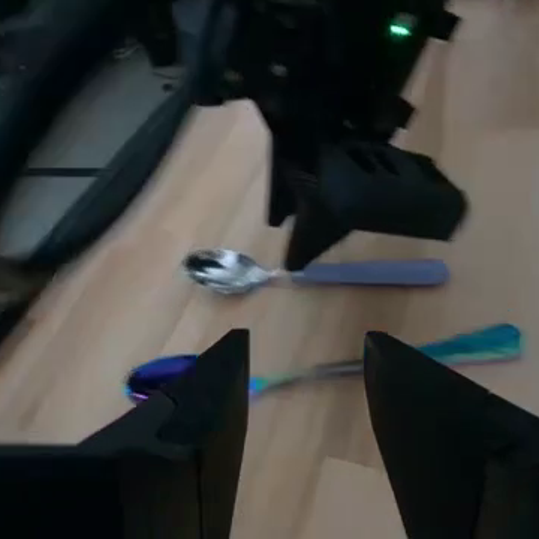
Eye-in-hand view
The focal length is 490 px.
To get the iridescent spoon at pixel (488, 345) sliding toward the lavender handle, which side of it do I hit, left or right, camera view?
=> Right.
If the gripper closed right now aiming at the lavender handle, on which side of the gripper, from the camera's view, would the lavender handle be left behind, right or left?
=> Right.
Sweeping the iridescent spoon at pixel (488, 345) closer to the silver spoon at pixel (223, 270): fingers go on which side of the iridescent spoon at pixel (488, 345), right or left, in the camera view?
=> Right.
